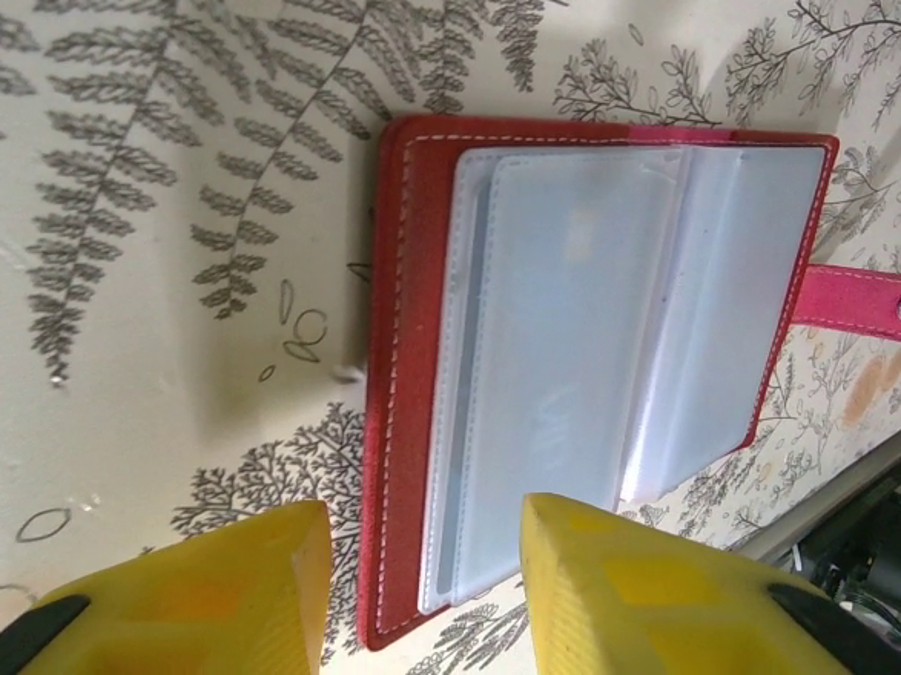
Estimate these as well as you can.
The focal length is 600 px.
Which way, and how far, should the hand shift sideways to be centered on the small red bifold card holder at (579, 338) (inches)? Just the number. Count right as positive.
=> 1.3
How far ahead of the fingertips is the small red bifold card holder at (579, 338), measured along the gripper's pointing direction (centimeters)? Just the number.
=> 4.0
